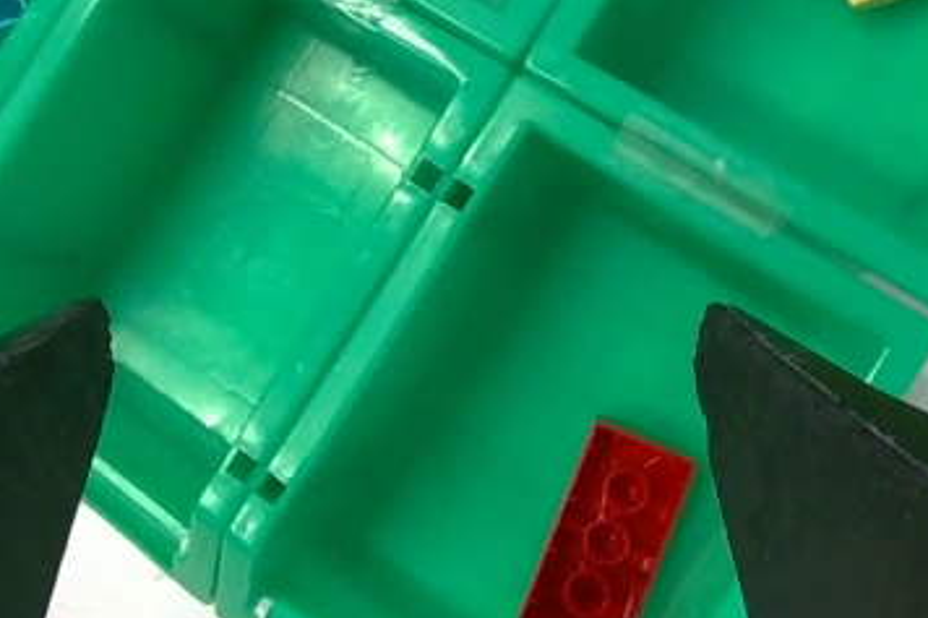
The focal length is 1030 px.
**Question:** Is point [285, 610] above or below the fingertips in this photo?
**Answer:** In the photo, point [285, 610] is below the fingertips.

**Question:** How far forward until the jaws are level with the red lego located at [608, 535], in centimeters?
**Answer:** About 3.6 cm along the axis.

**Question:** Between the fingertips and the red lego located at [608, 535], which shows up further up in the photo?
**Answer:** In the photo, the fingertips appear further up.

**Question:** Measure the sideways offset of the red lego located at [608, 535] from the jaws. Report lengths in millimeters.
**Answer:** Should be 56 mm to the right.

